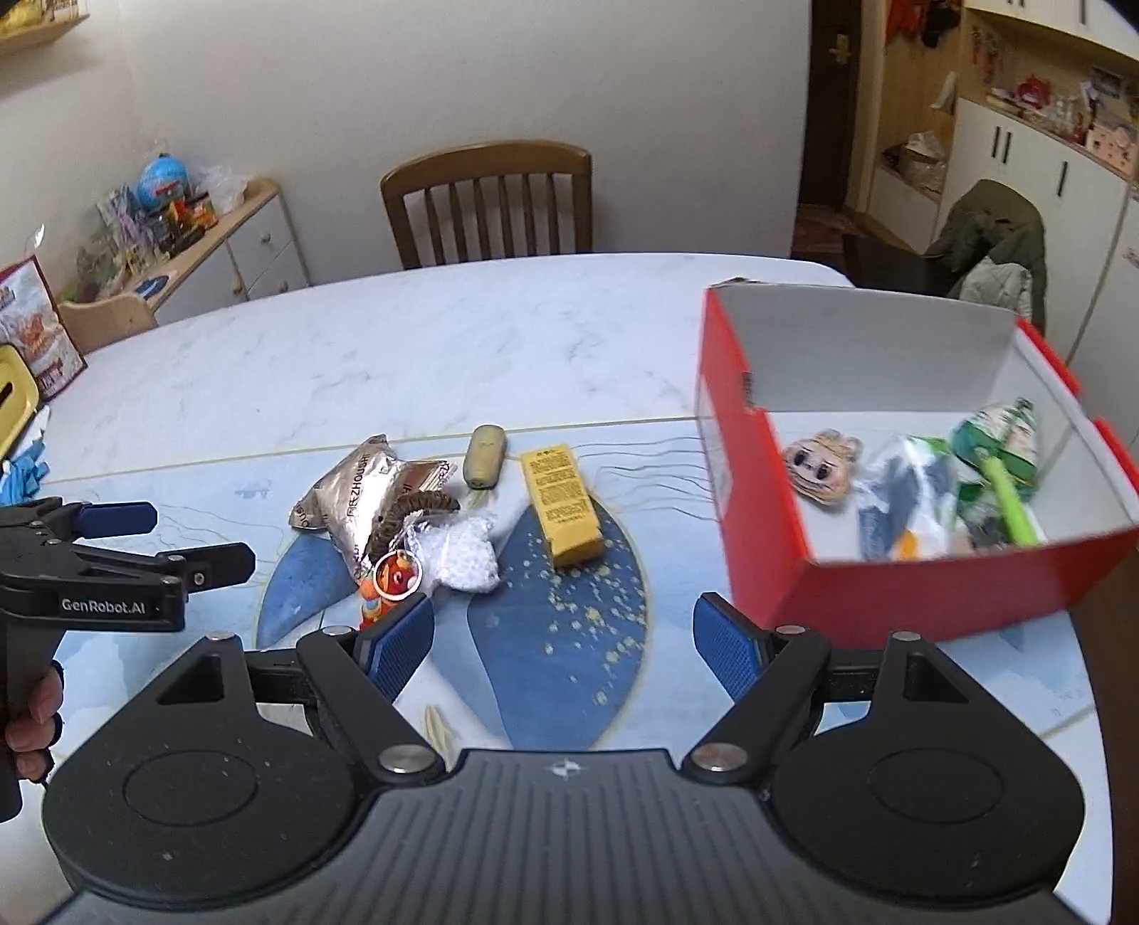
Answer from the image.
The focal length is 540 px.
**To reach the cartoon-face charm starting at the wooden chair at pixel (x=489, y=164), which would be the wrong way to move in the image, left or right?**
Left.

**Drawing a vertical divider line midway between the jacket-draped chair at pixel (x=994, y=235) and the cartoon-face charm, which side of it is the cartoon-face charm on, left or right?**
Left.

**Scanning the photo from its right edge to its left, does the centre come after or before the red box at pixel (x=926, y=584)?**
After.

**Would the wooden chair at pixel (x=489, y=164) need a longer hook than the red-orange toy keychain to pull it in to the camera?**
Yes.

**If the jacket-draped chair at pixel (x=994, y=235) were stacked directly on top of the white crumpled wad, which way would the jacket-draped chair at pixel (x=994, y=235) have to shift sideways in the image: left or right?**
Left.

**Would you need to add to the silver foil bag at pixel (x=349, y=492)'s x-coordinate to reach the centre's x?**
Yes.

